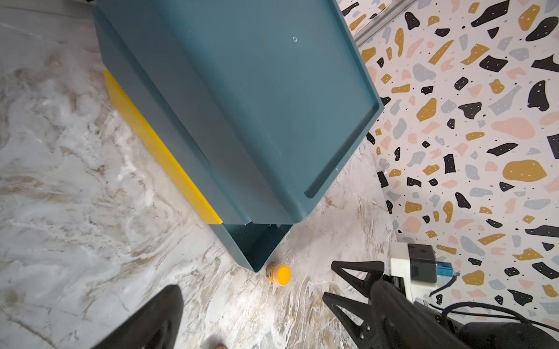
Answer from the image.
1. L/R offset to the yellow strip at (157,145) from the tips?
5.6 in to the left or so.
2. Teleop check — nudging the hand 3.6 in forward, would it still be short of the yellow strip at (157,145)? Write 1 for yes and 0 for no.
1
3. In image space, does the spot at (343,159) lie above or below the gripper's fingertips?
In the photo, the spot at (343,159) is above the gripper's fingertips.
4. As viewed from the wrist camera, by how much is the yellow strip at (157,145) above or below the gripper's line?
Estimate: 0.8 in up.
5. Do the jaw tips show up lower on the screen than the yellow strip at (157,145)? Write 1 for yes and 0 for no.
1.
